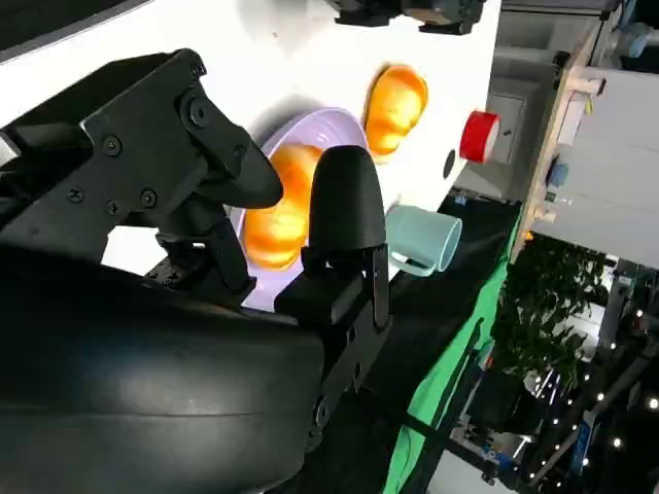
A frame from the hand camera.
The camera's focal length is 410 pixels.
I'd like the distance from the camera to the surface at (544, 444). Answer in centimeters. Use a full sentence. The picture puts the surface at (544, 444) at a depth of 429 cm.
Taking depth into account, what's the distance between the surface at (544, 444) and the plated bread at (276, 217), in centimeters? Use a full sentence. In the real scene, the surface at (544, 444) and the plated bread at (276, 217) are separated by 508 cm, point to point.
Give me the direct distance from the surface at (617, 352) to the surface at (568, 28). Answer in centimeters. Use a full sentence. The surface at (568, 28) lies at a distance from the surface at (617, 352) of about 402 cm.
